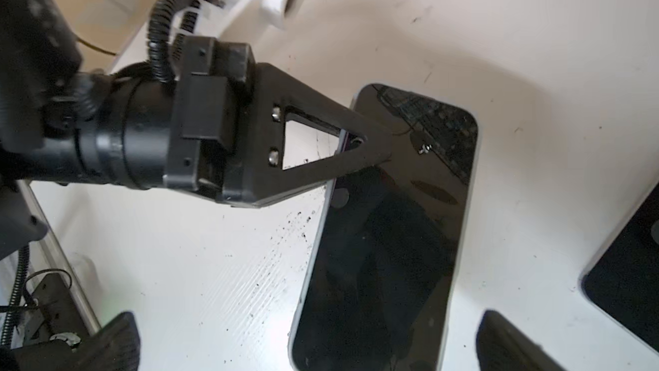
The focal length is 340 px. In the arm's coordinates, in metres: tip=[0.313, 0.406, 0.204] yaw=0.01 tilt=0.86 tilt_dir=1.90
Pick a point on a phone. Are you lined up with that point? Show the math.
Phone: at (382, 249)
Spot straight below the gripper: (361, 302)
Offset right in the picture ≈ 0.012 m
Offset up in the picture ≈ 0.024 m
Picture right, in the arm's axes = (cos(yaw), sin(yaw)) = (cos(0.01), sin(0.01)) = (1.000, 0.010)
Picture up, in the arm's axes = (-sin(yaw), cos(yaw)) = (-0.010, 1.000)
Move = offset right * picture right + offset up * picture up = 0.012 * (1.000, 0.010) + 0.024 * (-0.010, 1.000) = (0.012, 0.024) m
New position = tip + move = (0.313, 0.406) + (0.012, 0.024) = (0.325, 0.430) m
Distance to move = sqrt(0.012^2 + 0.024^2) = 0.027 m
Lined up (within 0.02 m)? 0.027 >= 0.02, so no
